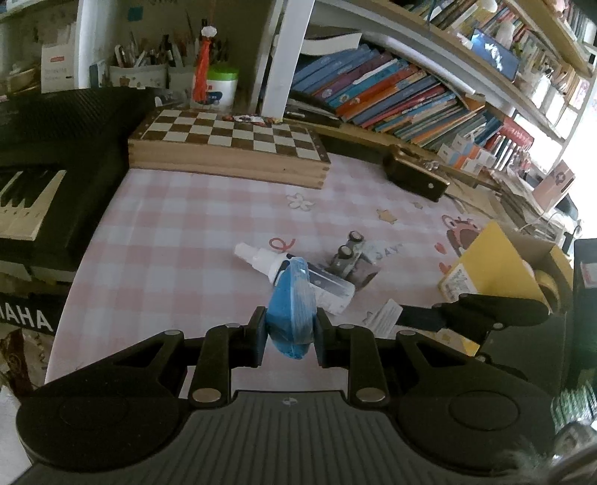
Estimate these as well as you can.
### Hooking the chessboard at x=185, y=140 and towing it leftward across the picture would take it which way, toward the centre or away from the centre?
Away from the centre

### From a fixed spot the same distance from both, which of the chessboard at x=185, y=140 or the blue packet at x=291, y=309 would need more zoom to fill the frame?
The blue packet

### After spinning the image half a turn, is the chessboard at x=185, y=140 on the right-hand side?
Yes

